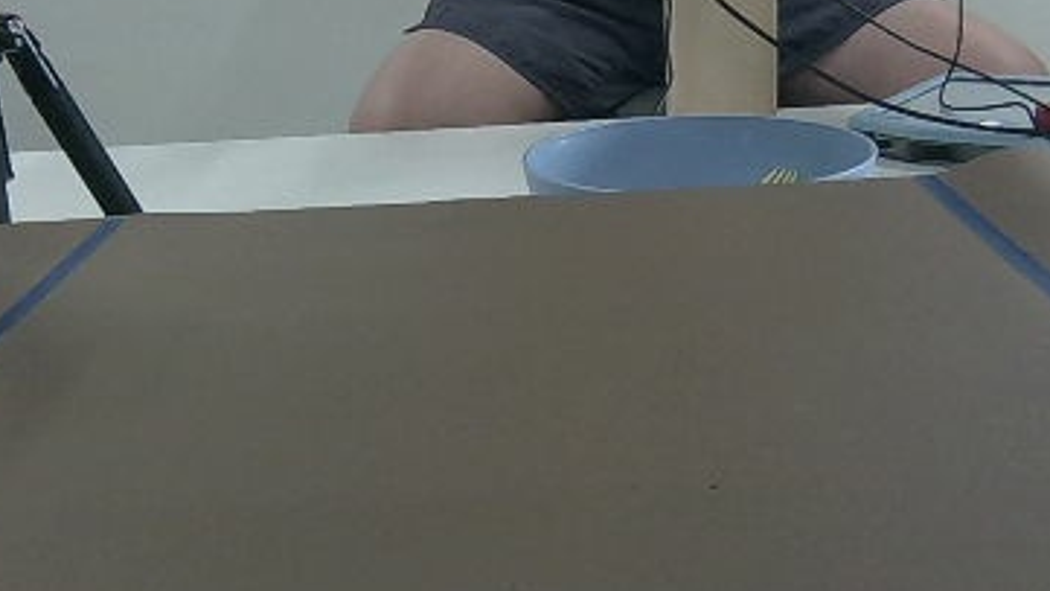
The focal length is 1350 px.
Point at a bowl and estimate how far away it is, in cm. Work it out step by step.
Pixel: (658, 149)
Edges: (524, 160), (870, 141)
Apparent span = √((870 − 524)² + (160 − 141)²) = 347 px
True span ≈ 19.5 cm
Depth = focal length × true span ÷ apparent span = 1350 × 19.5 ÷ 347 = 75.9 cm
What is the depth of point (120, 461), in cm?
40.6
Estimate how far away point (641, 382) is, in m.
0.44
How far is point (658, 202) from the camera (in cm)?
64.3
